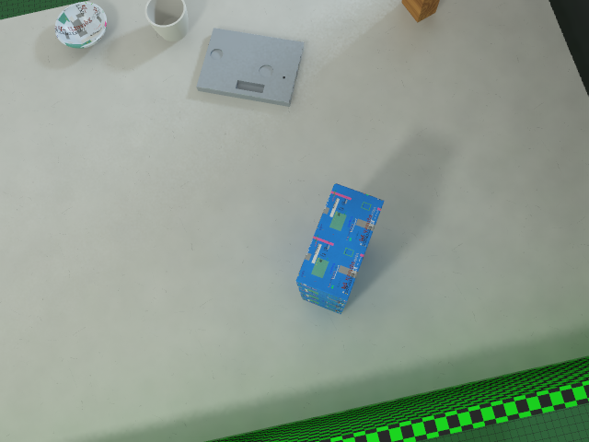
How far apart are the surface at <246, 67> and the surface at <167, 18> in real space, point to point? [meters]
0.160
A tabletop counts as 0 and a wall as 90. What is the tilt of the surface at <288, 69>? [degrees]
0
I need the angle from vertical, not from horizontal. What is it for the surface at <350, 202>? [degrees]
90
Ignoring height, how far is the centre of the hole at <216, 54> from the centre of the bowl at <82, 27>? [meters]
0.215
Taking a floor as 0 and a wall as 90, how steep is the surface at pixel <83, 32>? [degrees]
0
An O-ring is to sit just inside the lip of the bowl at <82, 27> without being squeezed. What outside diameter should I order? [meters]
0.075
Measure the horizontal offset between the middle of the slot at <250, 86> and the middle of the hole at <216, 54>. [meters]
0.076
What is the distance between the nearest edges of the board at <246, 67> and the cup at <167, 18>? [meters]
0.039
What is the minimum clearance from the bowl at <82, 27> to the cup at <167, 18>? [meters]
0.069
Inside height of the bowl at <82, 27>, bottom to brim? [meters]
0.022
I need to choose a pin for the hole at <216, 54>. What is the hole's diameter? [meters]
0.019
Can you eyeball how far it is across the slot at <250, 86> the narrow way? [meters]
0.014
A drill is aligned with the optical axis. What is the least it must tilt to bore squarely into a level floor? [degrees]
15
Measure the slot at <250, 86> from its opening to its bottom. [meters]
0.009
